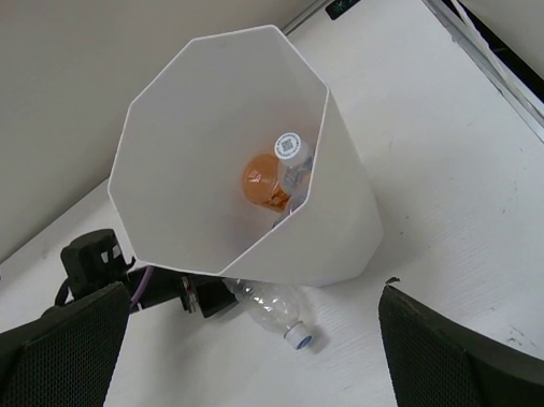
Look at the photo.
Question: Trimming the image from the top edge downward, which of the small bottle at (271, 305) or the white cap at (292, 150) stays visible longer? Return JSON.
Answer: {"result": "the small bottle"}

Question: If a scanner read this picture from top to bottom, which of the white cap at (292, 150) or the small bottle at (271, 305) would get scanned last? Return JSON.
Answer: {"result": "the small bottle"}

